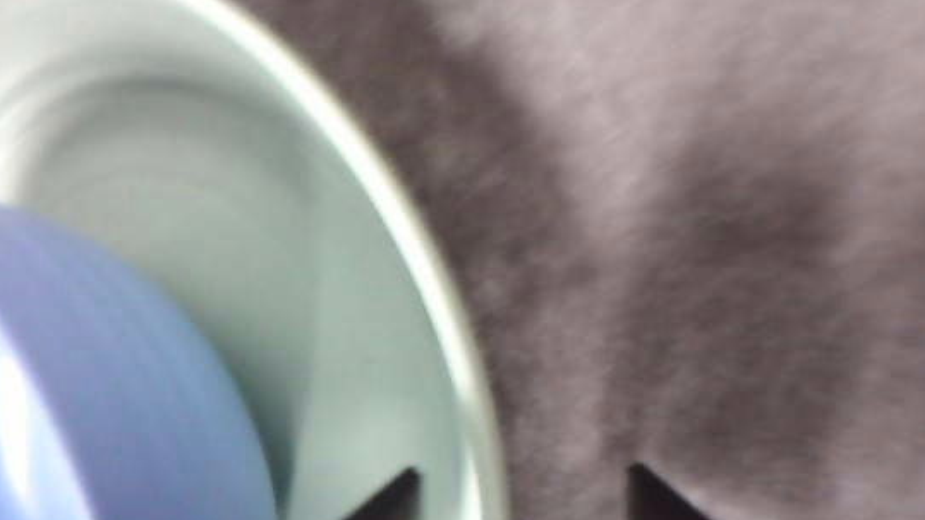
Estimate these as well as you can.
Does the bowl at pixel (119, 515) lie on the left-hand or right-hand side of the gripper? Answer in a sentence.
In this image, the bowl at pixel (119, 515) sits on the gripper's left.
